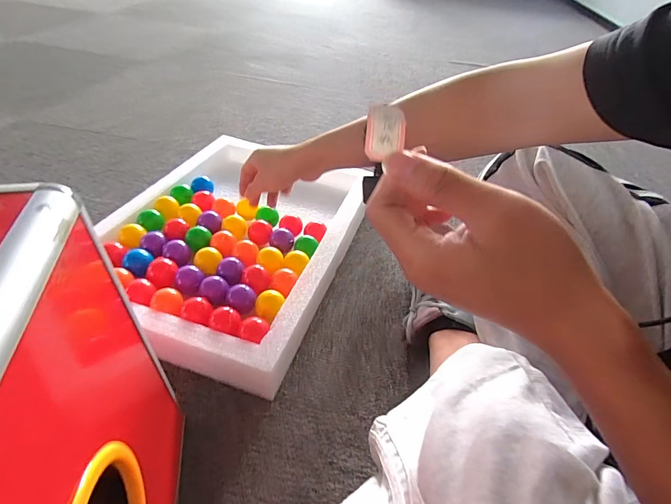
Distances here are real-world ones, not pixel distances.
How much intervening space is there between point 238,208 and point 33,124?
62.0 centimetres

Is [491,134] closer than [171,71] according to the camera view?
Yes

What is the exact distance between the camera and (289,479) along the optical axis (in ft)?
1.214

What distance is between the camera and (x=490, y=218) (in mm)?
161

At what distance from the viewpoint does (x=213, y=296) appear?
1.498ft

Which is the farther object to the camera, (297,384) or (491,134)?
(297,384)

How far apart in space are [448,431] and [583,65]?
0.279m

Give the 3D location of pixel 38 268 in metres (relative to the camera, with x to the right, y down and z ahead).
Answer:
(-0.133, 0.007, 0.169)

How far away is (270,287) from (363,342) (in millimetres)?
144

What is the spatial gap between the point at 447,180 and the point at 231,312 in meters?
0.337

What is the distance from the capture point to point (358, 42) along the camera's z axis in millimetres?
1577

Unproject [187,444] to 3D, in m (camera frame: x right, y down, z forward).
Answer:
(-0.152, 0.198, 0.387)

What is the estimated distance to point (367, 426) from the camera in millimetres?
411

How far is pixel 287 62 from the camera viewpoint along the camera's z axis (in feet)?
4.375

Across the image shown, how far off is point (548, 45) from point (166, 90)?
2.044 m

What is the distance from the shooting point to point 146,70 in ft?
3.740

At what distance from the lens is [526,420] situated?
25.5 centimetres

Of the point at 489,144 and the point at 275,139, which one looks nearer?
the point at 489,144

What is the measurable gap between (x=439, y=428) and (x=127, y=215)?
1.666ft

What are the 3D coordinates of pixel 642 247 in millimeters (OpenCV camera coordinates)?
(326, -5, 385)

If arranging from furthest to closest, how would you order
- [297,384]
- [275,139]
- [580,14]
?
[580,14]
[275,139]
[297,384]

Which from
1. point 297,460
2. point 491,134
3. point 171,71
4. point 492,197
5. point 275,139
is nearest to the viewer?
point 492,197

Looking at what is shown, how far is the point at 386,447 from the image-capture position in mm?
324
